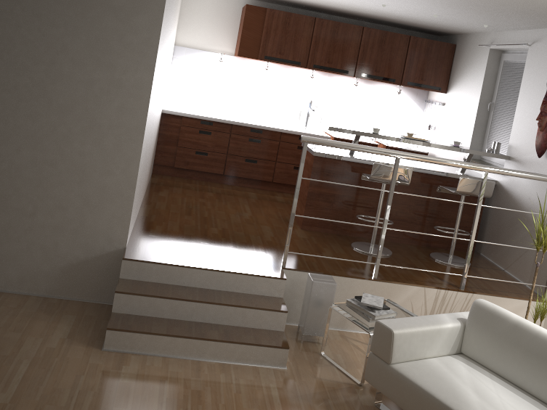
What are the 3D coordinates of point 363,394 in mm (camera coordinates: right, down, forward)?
(585, 1214, 4302)

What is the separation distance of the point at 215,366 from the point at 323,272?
1.25 m

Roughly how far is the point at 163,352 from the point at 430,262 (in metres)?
2.79

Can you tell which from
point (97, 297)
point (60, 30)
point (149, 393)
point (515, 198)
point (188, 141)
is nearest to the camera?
point (149, 393)

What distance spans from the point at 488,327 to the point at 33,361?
2772mm

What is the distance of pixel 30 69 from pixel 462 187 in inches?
150

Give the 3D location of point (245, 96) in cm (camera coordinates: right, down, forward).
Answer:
(-37, -143, 830)

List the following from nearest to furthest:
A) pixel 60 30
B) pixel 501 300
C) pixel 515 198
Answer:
pixel 60 30 < pixel 501 300 < pixel 515 198

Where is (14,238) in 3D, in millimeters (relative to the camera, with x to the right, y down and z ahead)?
(-1901, 237, 4771)

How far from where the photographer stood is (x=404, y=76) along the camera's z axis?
7861 mm

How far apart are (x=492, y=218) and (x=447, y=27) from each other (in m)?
2.35

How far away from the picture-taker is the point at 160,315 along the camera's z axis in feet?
14.8

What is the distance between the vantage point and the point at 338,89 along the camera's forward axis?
27.7ft

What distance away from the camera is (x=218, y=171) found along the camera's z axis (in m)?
7.85

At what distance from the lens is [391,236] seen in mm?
6516

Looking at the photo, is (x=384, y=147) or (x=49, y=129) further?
(x=384, y=147)

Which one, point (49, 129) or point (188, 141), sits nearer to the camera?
point (49, 129)

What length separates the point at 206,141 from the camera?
7742 mm

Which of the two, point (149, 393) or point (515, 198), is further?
point (515, 198)

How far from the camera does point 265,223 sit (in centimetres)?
634

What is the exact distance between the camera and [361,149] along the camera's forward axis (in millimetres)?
4946

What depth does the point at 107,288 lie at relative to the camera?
16.2ft

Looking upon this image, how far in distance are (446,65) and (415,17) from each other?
1257 mm
